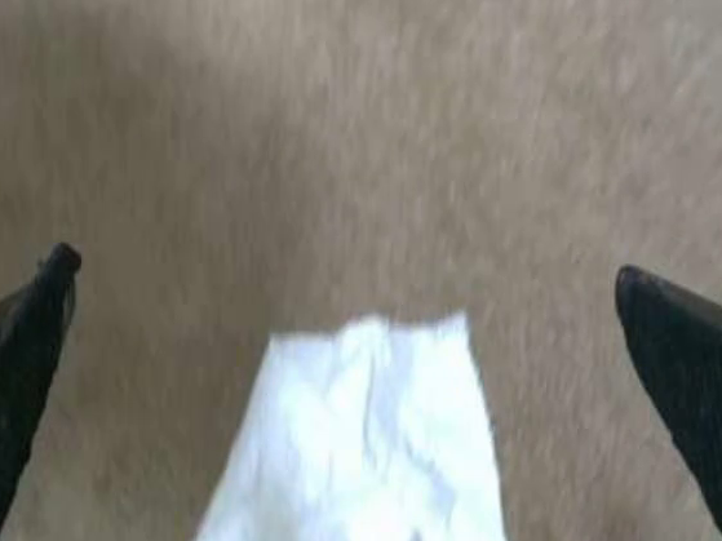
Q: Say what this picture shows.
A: A blurry close view of a crumpled white tissue or cloth on a brownish surface, between two dark gripper fingers.
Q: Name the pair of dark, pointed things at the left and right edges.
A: Gripper fingers
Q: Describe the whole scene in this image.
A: A crumpled white piece of thin material, like a tissue or cloth, lies at the bottom of the view on a brownish carpet-like surface. The dark tips of a gripper reach in from the left and right edges. The picture is somewhat blurry, and the left part of the surface looks darker.
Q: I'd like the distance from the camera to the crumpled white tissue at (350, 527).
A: 178mm
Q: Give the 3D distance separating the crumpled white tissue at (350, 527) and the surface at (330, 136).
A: 118mm
